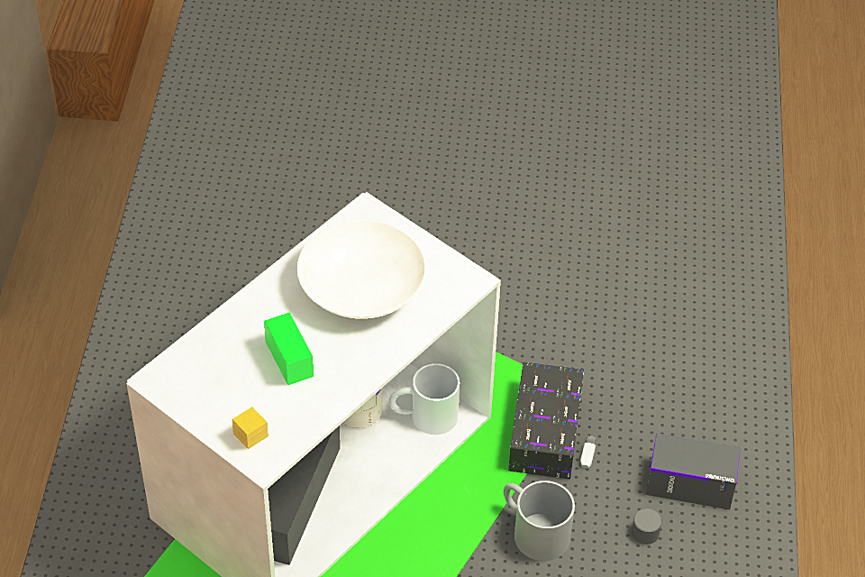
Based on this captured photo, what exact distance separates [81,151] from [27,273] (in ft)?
1.320

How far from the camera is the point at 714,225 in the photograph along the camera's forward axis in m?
3.162

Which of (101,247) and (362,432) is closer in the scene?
(362,432)

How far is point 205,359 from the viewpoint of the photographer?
8.307ft

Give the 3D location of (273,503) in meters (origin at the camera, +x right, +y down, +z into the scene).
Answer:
(-0.229, 0.310, 2.663)

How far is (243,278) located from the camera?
306.5cm

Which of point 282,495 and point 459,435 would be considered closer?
point 282,495

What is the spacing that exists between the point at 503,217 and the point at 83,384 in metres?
0.767

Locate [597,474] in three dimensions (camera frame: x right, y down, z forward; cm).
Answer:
(25.2, 28.4, 282.0)

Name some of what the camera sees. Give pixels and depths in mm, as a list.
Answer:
- cylinder (646,526): 2718 mm
- box (546,420): 2805 mm

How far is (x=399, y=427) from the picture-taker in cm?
285.8

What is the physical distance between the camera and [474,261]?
310.0 centimetres

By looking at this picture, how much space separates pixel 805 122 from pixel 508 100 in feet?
4.786

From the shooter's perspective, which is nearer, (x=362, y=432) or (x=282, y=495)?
(x=282, y=495)

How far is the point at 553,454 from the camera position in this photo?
2.768 m

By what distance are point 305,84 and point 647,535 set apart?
1127 millimetres

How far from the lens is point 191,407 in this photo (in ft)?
8.131

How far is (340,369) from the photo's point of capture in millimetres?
2525
